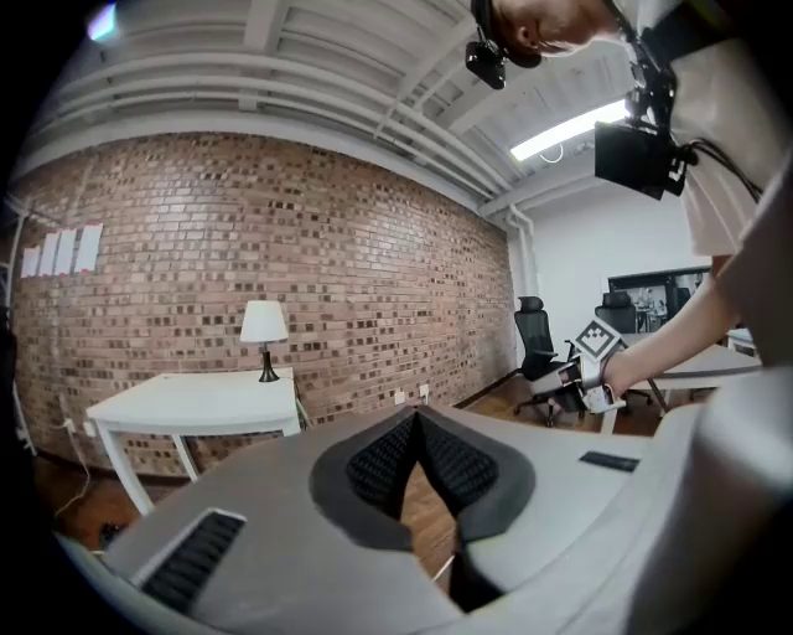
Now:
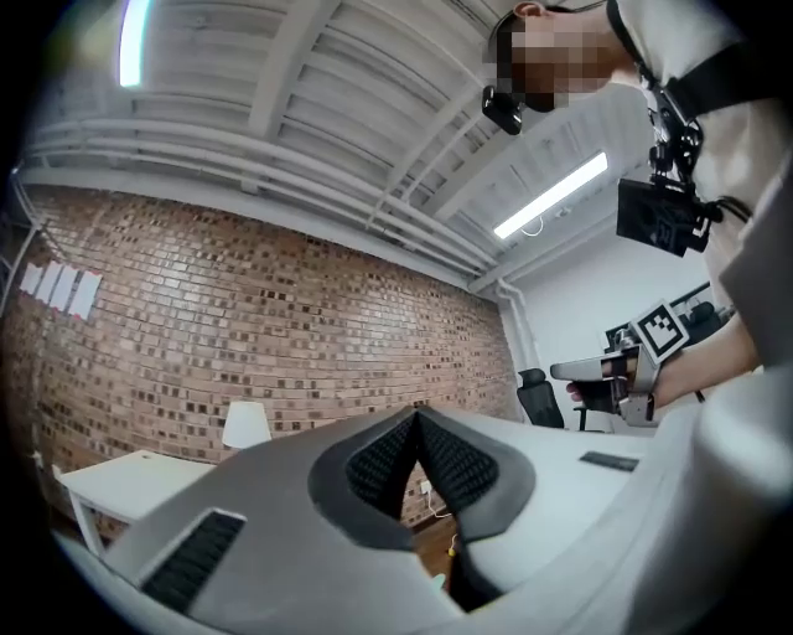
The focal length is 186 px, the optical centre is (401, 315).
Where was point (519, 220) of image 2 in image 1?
[539, 144]
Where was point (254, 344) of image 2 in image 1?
[266, 252]
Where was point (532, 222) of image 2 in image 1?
[552, 148]
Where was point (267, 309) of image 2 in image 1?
[275, 219]
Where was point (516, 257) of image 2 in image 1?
[531, 185]
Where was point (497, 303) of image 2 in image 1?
[506, 231]
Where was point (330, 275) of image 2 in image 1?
[337, 185]
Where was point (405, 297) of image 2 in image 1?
[414, 211]
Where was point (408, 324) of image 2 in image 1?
[415, 238]
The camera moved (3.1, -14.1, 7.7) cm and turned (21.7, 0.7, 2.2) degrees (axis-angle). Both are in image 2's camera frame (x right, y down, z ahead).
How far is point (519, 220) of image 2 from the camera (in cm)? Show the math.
In image 1: (539, 144)
Lens distortion: too large to triangulate
Depth ≈ 134.3 cm
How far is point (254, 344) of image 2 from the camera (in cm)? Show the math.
In image 1: (266, 252)
Lens distortion: too large to triangulate
Depth ≈ 90.3 cm
